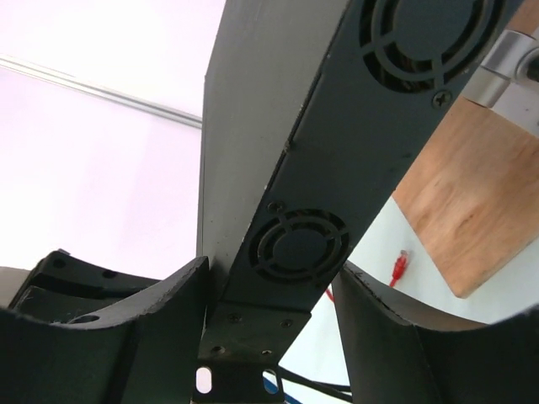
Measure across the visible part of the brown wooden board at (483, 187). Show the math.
True size ≈ 17.3 cm
Edge pixels: (433, 261), (522, 130)
Apparent size = √((522 - 433)² + (261 - 130)²) = 158 px
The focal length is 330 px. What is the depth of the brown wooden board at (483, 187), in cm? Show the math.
Depth = focal length × true size / apparent size = 330 × 17.3 / 158 = 36.1 cm
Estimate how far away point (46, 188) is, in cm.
89.8
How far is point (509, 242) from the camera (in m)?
0.33
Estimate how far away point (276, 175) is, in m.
0.10
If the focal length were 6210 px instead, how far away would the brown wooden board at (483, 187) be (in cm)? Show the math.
Depth = focal length × true size / apparent size = 6210 × 17.3 / 158 = 680.0 cm
